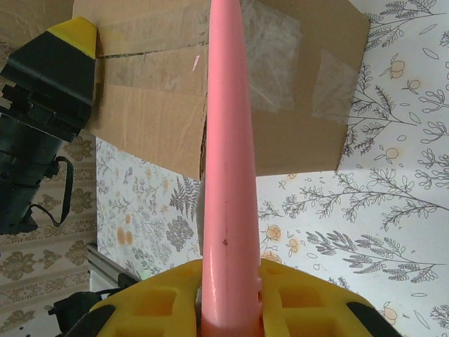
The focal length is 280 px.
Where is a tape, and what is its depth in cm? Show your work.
Location: (335, 83)
Edge pixels: (328, 119), (340, 60)
Apparent size = √((340 - 328)² + (119 - 60)²) = 60 px
True size ≈ 4.5 cm
Depth = focal length × true size / apparent size = 280 × 4.5 / 60 = 21.0 cm
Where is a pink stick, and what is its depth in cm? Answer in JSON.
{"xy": [231, 284], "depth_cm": 6.2}
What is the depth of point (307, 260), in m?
0.28
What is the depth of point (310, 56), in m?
0.18
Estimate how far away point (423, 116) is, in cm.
20.7
